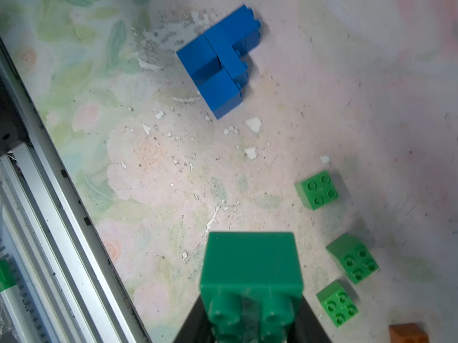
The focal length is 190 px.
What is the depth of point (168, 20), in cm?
26.7
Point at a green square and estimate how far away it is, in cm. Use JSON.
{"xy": [316, 191], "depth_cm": 21.2}
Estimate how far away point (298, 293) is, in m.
0.061
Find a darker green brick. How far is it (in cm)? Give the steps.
Location: (337, 304)
Endpoints: (325, 311), (348, 296)
Apparent span = √((348 − 325)² + (311 − 296)²) = 27 px
Physical span ≈ 3.0 cm
Depth = focal length × physical span ÷ apparent span = 190 × 3.0 ÷ 27 = 21.1 cm
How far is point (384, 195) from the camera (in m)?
0.243
